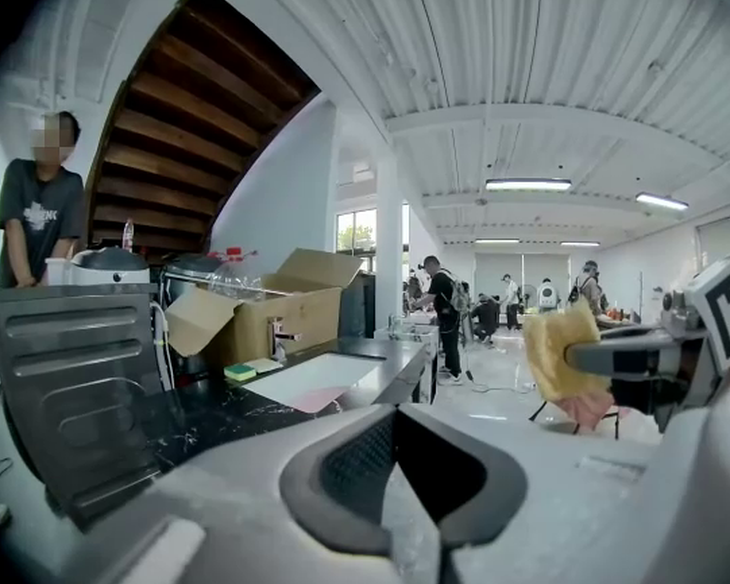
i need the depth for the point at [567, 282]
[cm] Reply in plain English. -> Measured from the camera, the point at [567, 282] is 299.2 cm away.
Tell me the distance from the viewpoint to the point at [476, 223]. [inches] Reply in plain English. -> The estimated depth of the point at [476, 223] from the camera is 145.3 in.
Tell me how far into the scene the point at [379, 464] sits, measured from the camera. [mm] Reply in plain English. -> In this image, the depth of the point at [379, 464] is roughly 82 mm.
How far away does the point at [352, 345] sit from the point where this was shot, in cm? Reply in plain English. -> The point at [352, 345] sits 96.7 cm from the camera.
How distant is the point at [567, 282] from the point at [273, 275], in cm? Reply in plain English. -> A string stretched from the point at [273, 275] to the point at [567, 282] would measure 499.8 cm.
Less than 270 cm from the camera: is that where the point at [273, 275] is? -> yep
